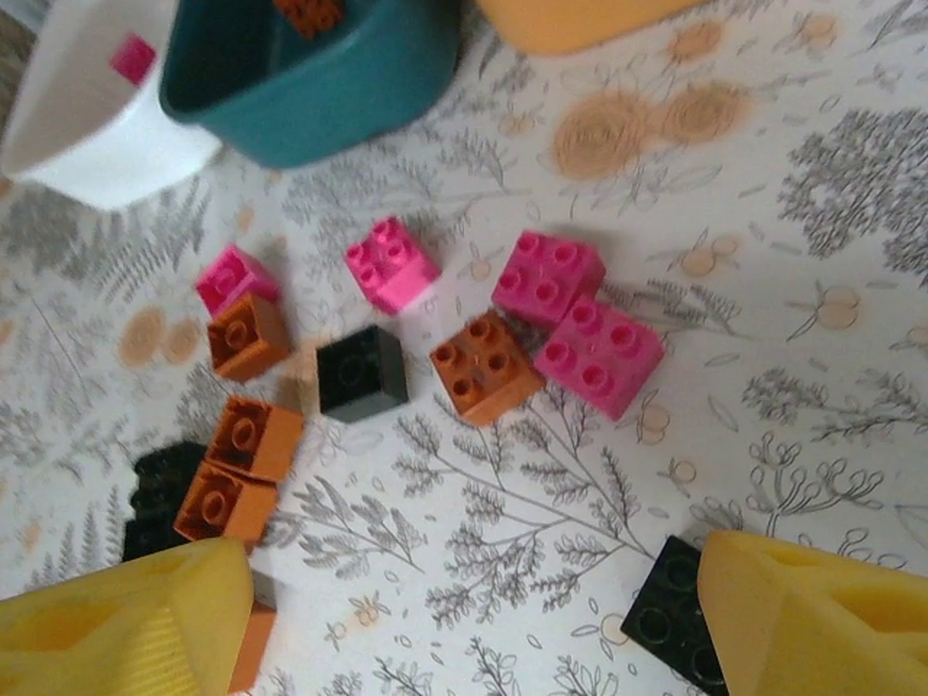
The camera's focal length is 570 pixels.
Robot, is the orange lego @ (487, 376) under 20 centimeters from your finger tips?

Yes.

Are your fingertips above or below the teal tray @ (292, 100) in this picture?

Below.

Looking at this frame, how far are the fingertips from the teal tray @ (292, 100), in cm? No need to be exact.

25 centimeters.

